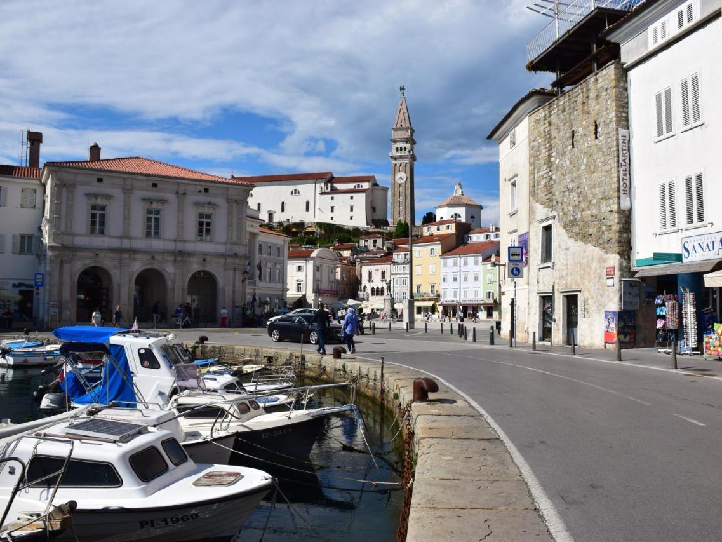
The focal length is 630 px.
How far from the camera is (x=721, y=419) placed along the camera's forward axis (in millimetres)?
10323

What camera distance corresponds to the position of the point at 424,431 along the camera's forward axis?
9.63m

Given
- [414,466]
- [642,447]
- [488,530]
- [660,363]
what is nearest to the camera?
[488,530]

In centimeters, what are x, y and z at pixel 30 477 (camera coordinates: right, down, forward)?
(-420, 262, 804)

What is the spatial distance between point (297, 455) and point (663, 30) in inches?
793

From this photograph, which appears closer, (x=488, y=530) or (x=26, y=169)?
(x=488, y=530)

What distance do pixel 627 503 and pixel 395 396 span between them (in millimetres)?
9761

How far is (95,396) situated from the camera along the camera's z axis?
14584 mm

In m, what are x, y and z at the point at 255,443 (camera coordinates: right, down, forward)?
(-2.00, 3.27, 12.00)

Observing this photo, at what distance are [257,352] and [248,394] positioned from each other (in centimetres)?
1340

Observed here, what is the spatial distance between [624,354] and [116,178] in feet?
123

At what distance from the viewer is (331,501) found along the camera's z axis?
430 inches

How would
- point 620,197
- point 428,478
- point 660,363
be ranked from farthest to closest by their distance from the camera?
point 620,197 > point 660,363 > point 428,478

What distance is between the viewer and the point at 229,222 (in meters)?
49.9

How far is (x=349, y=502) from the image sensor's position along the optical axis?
1079 cm

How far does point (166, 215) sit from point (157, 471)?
42.0 m

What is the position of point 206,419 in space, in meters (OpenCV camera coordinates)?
(-3.04, 2.92, 12.42)

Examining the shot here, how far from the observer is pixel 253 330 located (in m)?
42.5

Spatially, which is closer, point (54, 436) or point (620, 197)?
point (54, 436)

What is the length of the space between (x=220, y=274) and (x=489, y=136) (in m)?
23.2

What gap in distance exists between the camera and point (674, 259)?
71.4ft

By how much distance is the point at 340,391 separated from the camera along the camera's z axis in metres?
22.8
